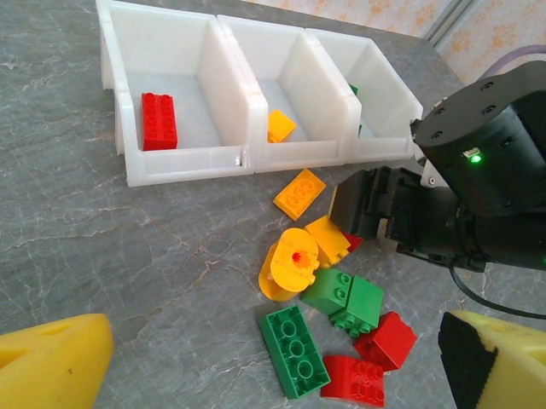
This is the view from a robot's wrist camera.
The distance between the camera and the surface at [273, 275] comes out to 27.8 centimeters.
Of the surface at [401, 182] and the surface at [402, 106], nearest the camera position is the surface at [401, 182].
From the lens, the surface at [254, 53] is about 41.9 centimeters away.
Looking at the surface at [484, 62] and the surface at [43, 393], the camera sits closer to the surface at [43, 393].
